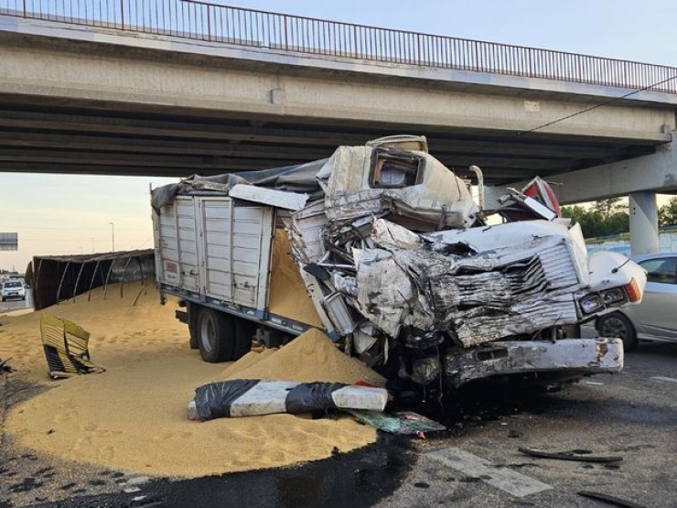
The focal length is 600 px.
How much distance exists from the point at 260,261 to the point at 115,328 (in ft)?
25.8

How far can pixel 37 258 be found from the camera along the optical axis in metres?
21.4

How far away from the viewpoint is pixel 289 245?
22.6ft

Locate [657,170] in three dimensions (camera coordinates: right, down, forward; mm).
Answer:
(11733, -3065, 22262)

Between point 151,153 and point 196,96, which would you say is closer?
point 196,96

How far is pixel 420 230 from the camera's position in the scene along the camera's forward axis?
6.56 metres

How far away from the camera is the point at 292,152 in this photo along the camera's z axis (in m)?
21.0

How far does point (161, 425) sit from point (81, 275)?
17.4 m

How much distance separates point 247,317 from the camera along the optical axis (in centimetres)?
785

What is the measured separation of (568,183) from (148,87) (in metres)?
19.6

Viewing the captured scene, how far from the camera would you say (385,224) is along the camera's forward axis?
5777 mm

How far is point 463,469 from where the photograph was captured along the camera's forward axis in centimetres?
428

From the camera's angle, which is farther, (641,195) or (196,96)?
(641,195)

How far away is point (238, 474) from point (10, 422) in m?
3.08

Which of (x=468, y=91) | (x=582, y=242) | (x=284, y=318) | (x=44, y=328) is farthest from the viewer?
(x=468, y=91)

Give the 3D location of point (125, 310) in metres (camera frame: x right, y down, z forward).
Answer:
(-5.65, 1.51, 15.84)

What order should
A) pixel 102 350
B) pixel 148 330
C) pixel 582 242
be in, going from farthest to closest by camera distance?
pixel 148 330
pixel 102 350
pixel 582 242

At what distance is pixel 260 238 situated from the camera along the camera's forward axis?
24.5 feet

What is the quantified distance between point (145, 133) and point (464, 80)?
9.21m

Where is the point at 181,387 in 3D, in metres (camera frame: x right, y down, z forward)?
(-1.85, 1.58, 7.05)

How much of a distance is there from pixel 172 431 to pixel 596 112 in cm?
1914

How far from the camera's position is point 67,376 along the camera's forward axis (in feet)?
27.4

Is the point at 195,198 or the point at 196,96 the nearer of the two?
the point at 195,198
